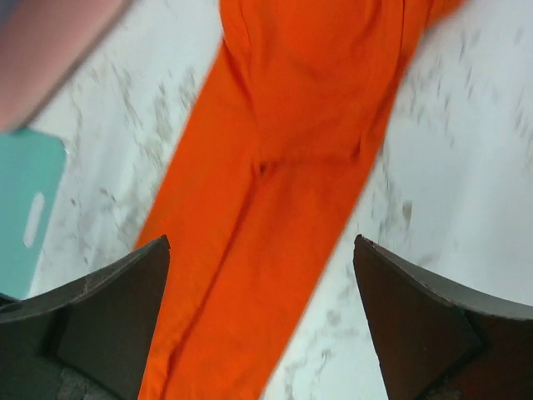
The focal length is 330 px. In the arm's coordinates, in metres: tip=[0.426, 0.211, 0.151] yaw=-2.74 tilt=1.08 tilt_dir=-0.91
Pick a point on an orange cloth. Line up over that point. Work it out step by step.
Orange cloth: at (271, 166)
Going straight down, the gripper lands at: (335, 247)
Gap right in the picture ~ -0.055 m
Gap up in the picture ~ 0.075 m
Picture right, in the arm's axes = (cos(yaw), sin(yaw)) = (cos(-2.74), sin(-2.74)) = (-0.920, -0.391)
Picture up, in the arm's axes = (-sin(yaw), cos(yaw)) = (0.391, -0.920)
Move = gap right * picture right + gap up * picture up = -0.055 * (-0.920, -0.391) + 0.075 * (0.391, -0.920) = (0.080, -0.047) m
Target = tip + move = (0.426, 0.211) + (0.080, -0.047) = (0.506, 0.164) m
Distance to move = sqrt(0.080**2 + (-0.047)**2) = 0.093 m
Lined up already (within 0.02 m)? 0.093 >= 0.02, so no
